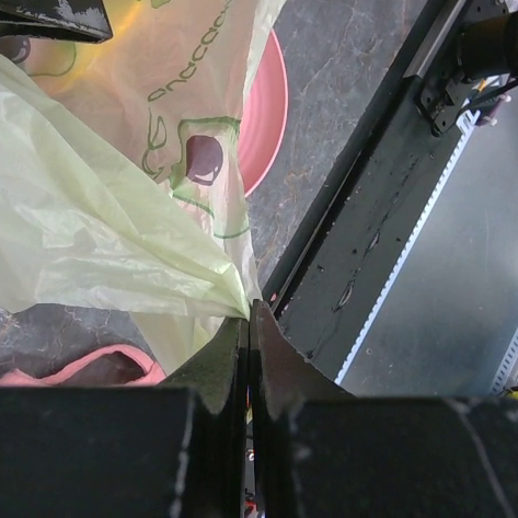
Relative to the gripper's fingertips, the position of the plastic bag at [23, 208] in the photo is higher.
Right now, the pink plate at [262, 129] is 25.1 cm from the gripper tips.
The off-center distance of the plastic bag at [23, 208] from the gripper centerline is 6.6 cm left.
